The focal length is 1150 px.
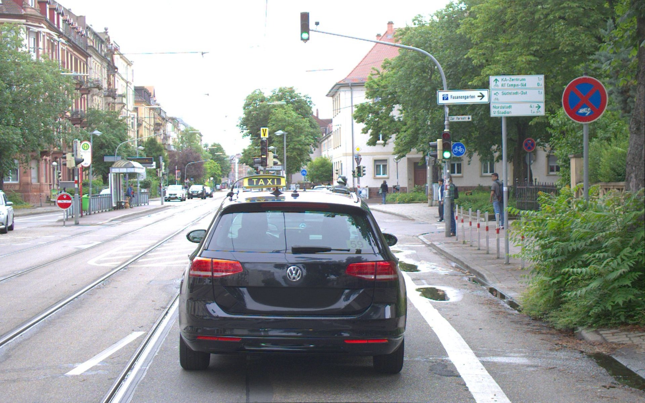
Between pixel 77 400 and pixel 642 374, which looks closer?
pixel 77 400

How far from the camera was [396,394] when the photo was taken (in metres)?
8.49

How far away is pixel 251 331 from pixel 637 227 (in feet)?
20.0

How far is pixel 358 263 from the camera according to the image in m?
8.12

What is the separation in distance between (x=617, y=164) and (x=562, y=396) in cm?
1725

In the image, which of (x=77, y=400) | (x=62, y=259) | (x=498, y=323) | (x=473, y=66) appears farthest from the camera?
(x=473, y=66)

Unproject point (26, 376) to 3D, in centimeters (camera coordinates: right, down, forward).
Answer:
(-233, 140, 909)

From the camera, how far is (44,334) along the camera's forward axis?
11.6 metres

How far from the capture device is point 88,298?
15658mm

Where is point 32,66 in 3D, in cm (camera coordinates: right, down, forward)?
(-1938, -875, 7741)

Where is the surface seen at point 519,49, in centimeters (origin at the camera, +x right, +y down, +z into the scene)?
(748, -552, 4322)

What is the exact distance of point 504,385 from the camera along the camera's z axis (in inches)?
358

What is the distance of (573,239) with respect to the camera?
13.6 meters

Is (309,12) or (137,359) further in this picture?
(309,12)

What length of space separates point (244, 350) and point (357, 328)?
31.8 inches

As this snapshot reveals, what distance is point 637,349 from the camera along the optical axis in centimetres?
1132

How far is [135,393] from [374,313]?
73.2 inches

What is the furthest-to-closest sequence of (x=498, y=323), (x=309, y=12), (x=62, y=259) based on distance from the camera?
(x=309, y=12) > (x=62, y=259) > (x=498, y=323)

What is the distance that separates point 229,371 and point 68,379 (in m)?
1.50

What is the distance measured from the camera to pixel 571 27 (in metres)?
46.5

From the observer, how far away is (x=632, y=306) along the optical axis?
11.9 m

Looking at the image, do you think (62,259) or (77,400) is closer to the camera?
(77,400)

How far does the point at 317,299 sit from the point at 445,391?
1.34 meters
